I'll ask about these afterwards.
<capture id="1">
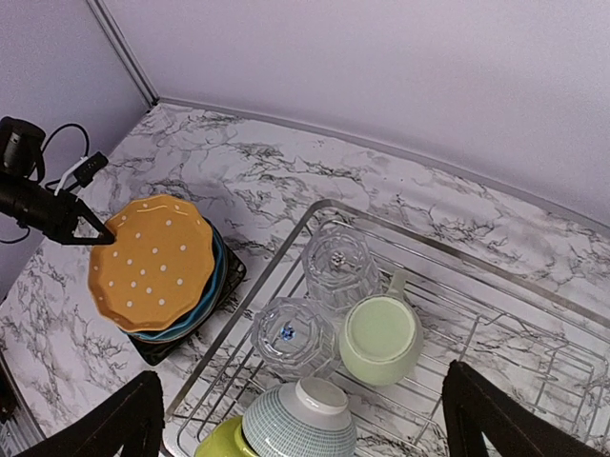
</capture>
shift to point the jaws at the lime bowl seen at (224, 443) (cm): 6.5 to the left, 18.6 down
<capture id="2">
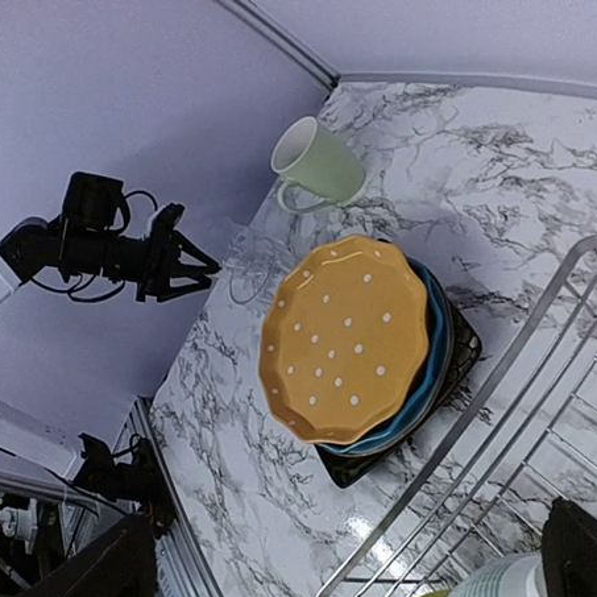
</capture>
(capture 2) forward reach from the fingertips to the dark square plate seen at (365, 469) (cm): 22.2
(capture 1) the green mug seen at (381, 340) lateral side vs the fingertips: right
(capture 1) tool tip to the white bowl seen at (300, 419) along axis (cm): 8.1
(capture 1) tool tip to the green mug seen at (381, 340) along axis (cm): 11.2
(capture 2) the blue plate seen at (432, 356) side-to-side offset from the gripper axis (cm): 7.0 to the right
